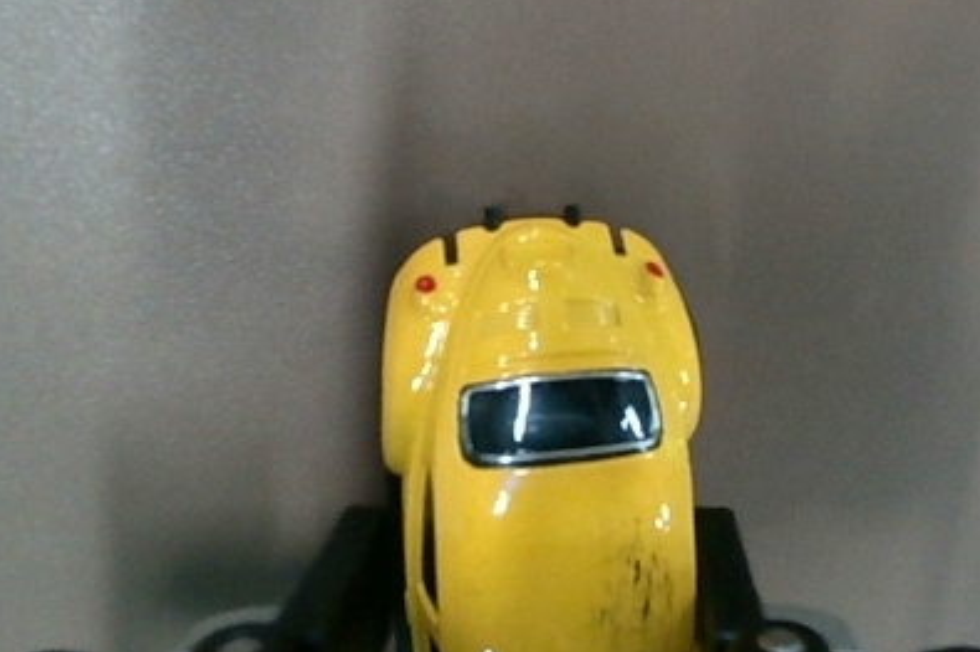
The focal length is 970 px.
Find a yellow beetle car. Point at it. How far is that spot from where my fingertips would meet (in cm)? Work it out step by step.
Where the fingertips would meet: at (537, 557), depth: about 16.4 cm
Yellow beetle car: at (544, 363), depth: about 12.4 cm
Ahead = object depth - fingertip depth = 12.4 - 16.4 = -4.0 cm
Right of the fingertips: about 0.3 cm
Down from the fingertips: about -4.1 cm
Distance = sqrt(ahead^2 + right^2 + down^2) = sqrt((-4.0)^2 + 0.3^2 + (-4.1)^2) = 5.7 cm
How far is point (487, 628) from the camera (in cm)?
11.9
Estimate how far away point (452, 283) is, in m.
0.133
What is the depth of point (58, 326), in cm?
13.5
